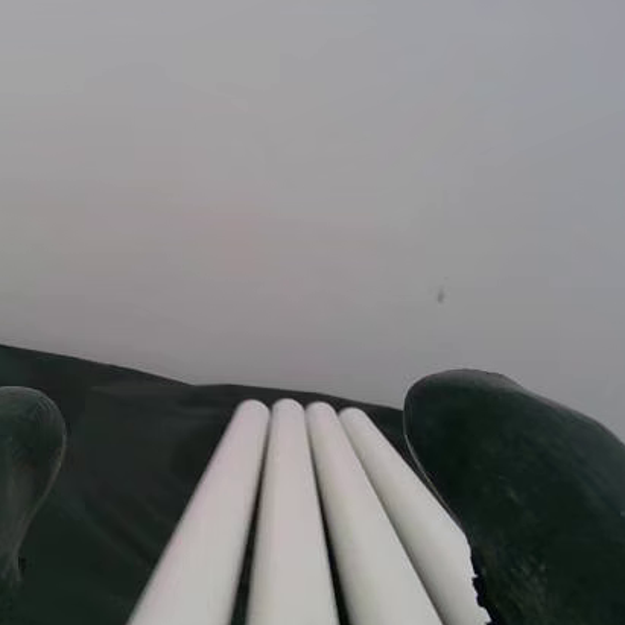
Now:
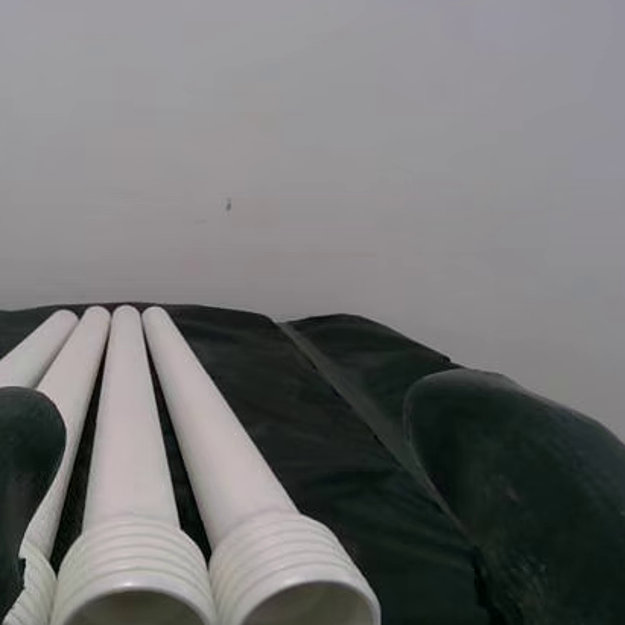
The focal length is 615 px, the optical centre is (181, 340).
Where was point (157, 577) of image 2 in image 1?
out of view
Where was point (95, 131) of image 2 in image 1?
[304, 200]
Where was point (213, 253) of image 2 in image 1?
[416, 348]
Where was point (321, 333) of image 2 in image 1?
hidden
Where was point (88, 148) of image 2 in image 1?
[295, 217]
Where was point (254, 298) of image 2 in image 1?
hidden
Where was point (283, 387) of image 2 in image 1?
hidden
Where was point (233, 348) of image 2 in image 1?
hidden
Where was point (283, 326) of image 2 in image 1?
hidden
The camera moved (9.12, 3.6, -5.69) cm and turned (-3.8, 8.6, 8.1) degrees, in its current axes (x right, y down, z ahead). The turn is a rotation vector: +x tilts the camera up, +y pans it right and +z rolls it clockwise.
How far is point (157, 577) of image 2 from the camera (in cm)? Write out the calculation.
In image 1: out of view, so can't triangulate
Depth by eye ≈ 16.5 cm
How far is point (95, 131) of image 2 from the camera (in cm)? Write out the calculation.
In image 1: (304, 200)
Lens distortion: small
Corrected for the turn = (304, 200) rotated by (3.8, -8.6, -8.1) degrees = (188, 149)
Shift in x = 188 - 95 = 93 px
Pixels from centre = 188 - 181 = 7 px
Depth = (focal length × move right - pixels from centre × move ahead) / shift = (615 × 9.12 - 7 × (-5.69)) / 93 = (5608.8 - (-39.83)) / 93 = 5648.63 / 93 = 60.7 cm
